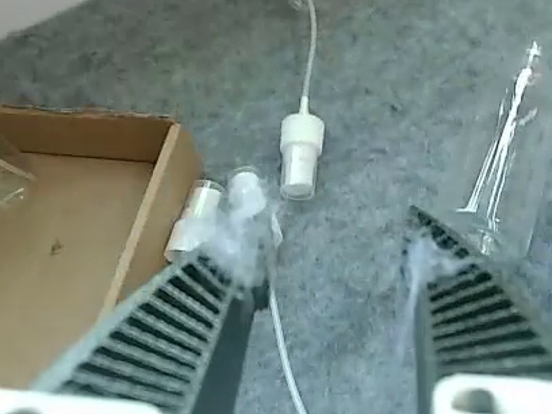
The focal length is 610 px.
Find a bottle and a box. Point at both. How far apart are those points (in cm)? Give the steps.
Bottle: at (493, 192), depth ≈ 29.2 cm
Box: at (20, 283), depth ≈ 31.9 cm
Offset in the image plane ≈ 24.2 cm
Depth offset = 31.9 - 29.2 = 2.7 cm
Distance = √(offset in the image plane² + depth offset²) = √(24.2² + 2.7²) = 24.4 cm
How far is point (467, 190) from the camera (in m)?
0.296
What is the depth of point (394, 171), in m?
0.311
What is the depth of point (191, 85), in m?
0.377
